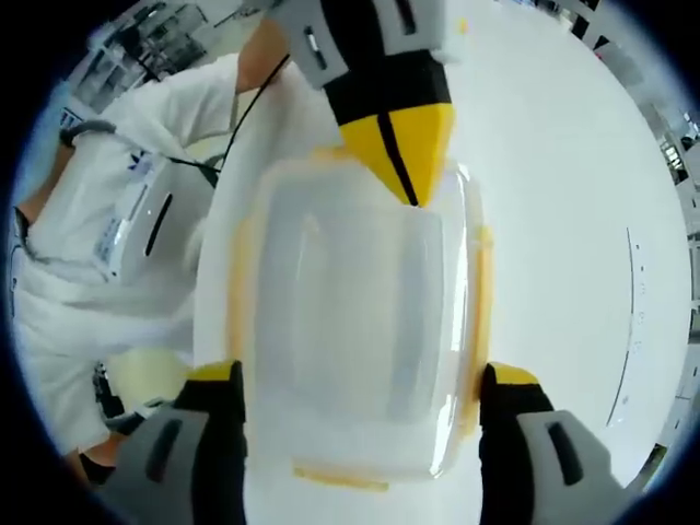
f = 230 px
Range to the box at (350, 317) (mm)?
About 192 mm
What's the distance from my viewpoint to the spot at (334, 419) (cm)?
About 17.9 cm
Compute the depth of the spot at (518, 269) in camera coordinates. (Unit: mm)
About 180 mm
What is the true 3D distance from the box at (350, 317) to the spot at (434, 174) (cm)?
About 13.9 cm
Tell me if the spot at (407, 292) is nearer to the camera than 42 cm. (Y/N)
Y
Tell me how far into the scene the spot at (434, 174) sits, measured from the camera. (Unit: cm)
About 8.8 cm
